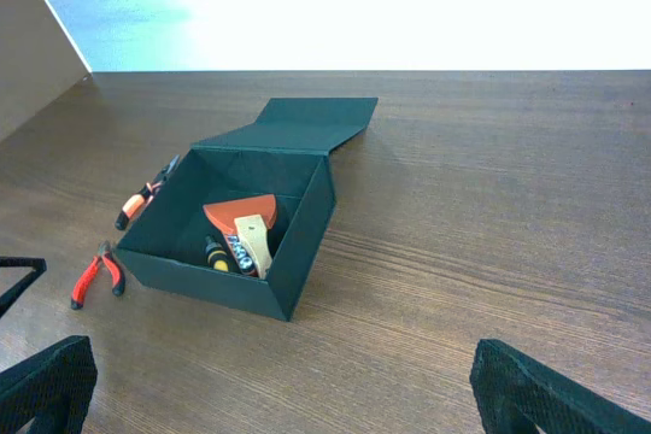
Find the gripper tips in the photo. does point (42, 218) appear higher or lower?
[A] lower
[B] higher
[B] higher
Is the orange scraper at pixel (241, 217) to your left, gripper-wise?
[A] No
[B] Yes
[B] Yes
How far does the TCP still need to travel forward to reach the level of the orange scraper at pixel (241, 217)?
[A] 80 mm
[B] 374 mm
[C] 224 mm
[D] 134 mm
[B] 374 mm
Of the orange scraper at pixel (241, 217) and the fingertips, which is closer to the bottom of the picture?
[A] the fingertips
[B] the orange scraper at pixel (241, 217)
[A] the fingertips
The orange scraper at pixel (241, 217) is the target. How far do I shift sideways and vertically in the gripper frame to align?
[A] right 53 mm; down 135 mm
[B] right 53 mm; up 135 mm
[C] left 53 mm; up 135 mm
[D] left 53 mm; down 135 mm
[D] left 53 mm; down 135 mm
